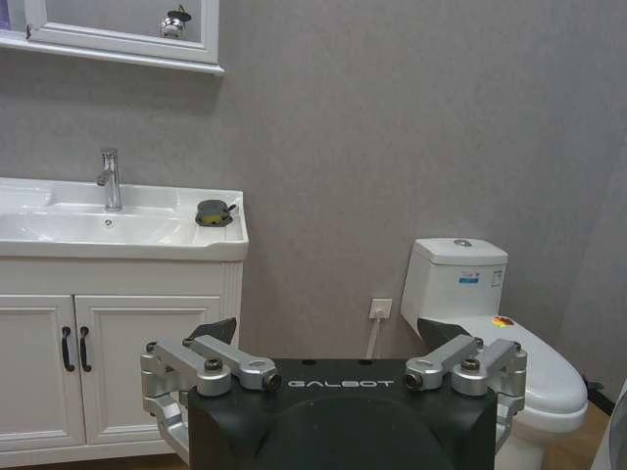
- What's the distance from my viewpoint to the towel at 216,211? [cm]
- Its depth is about 113.6cm.
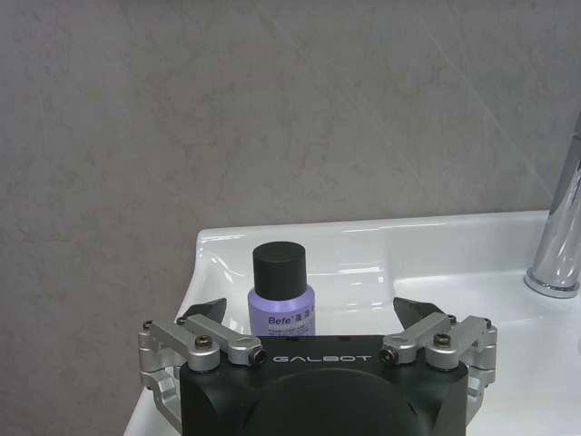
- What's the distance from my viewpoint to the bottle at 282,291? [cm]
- Its depth is about 22.0cm.
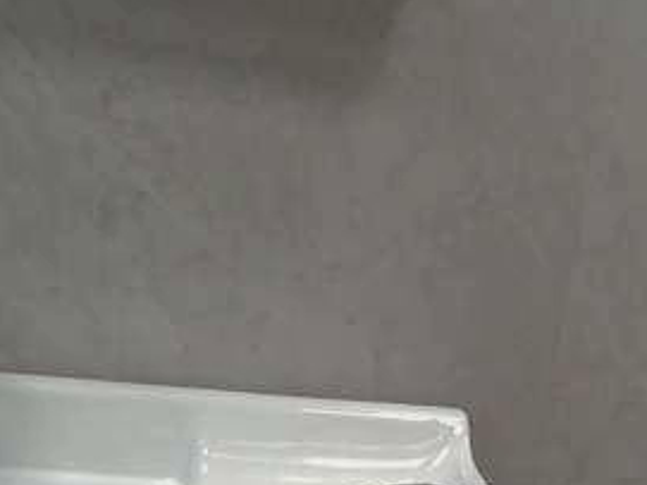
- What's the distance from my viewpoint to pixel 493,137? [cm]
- Its depth is about 77.3cm.
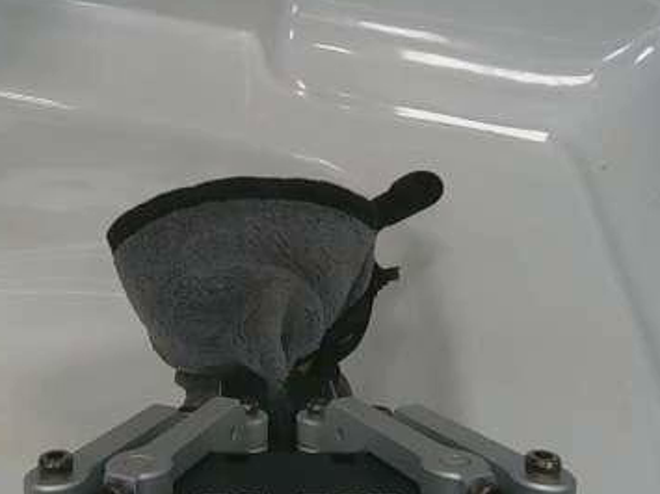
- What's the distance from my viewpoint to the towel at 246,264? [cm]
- Its depth is about 20.5cm.
